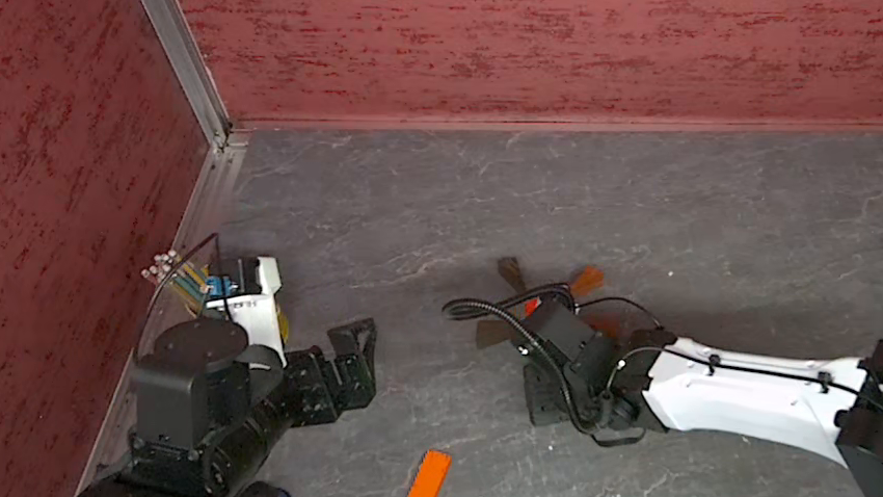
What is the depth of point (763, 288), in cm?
104.5
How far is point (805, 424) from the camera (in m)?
0.521
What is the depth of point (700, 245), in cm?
108.7
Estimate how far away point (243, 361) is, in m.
0.492
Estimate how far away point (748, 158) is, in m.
1.198
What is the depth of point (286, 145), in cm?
121.2
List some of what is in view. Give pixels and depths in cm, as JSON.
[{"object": "orange flat block", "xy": [431, 473], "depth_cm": 87.2}]
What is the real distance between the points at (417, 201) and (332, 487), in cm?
42.9
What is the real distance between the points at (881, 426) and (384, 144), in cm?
90.3
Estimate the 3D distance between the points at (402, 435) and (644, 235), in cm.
44.1
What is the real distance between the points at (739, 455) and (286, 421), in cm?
55.5
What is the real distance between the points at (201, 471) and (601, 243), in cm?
69.5
